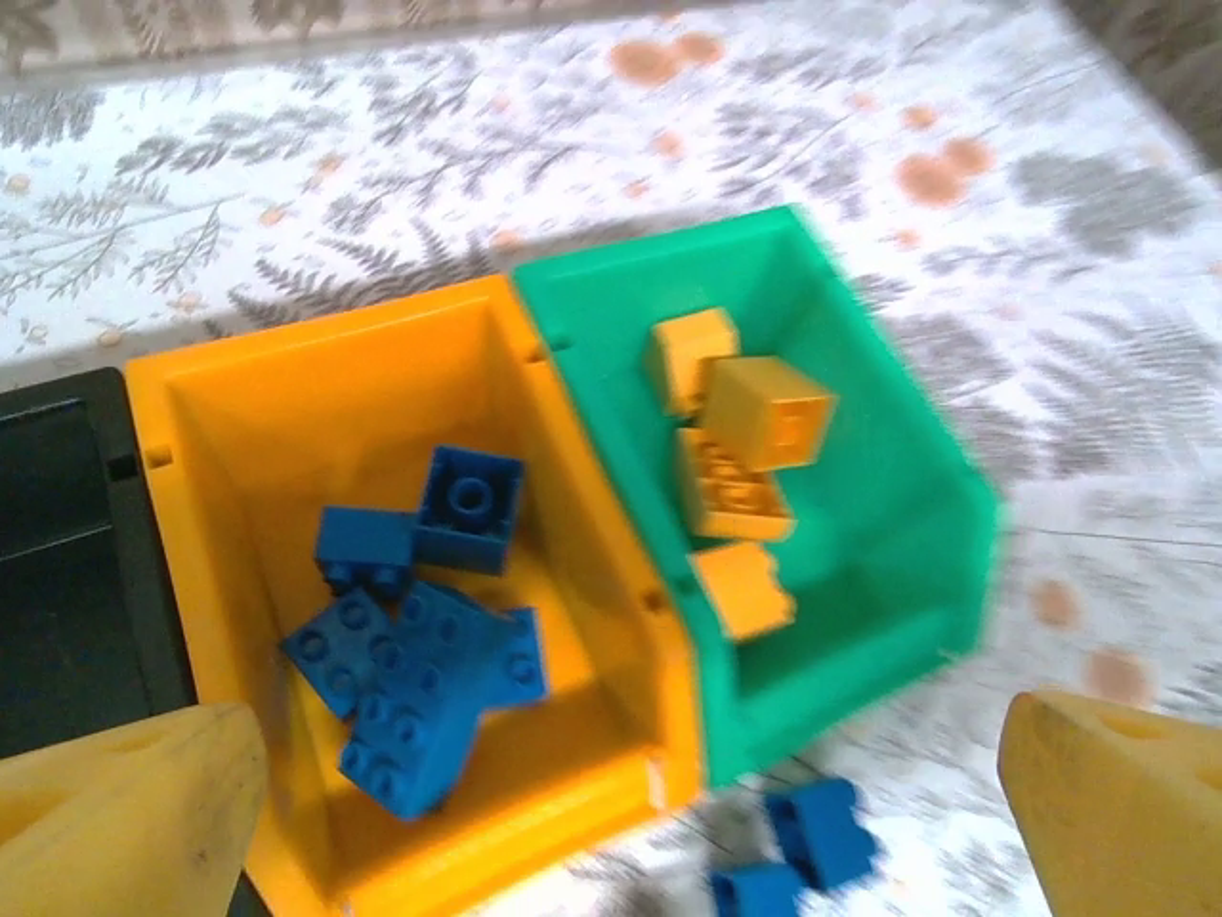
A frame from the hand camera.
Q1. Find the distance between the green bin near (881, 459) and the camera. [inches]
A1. I'd say 11.0 in.

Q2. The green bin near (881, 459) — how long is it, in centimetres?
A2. My estimate is 18.1 cm.

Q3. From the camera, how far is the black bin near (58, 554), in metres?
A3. Depth: 0.260 m.

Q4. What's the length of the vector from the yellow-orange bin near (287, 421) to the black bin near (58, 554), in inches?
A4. The distance is about 3.8 in.

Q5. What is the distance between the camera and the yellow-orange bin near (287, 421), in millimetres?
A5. The camera is 254 mm from the yellow-orange bin near (287, 421).

